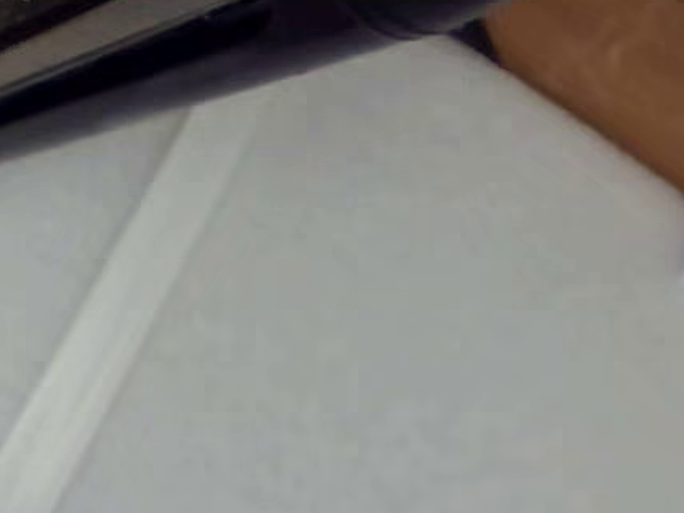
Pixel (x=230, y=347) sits 60.3 cm from the camera.
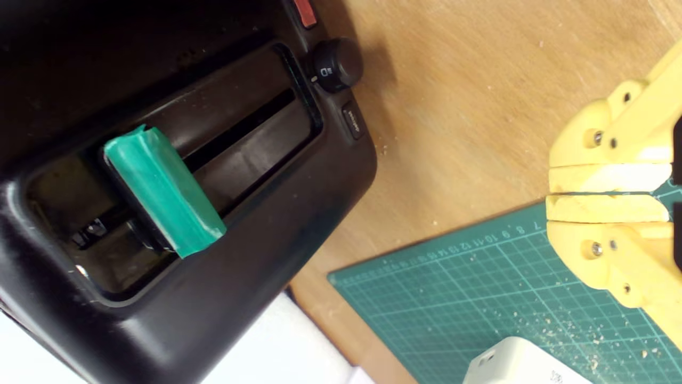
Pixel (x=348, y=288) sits 57.0 cm from the camera.
